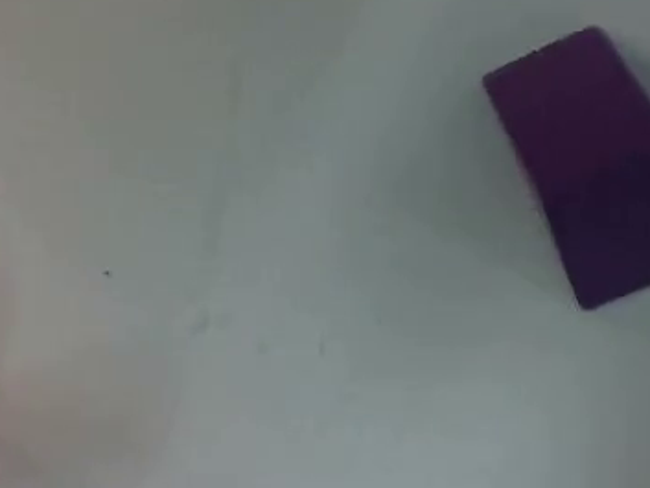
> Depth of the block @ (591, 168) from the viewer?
22.2 centimetres
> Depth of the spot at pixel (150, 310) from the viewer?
27.2 centimetres
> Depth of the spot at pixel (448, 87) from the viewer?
26.3 centimetres
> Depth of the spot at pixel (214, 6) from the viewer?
27.2 centimetres
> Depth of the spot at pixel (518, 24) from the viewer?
26.2 centimetres
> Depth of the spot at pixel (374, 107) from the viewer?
26.6 centimetres
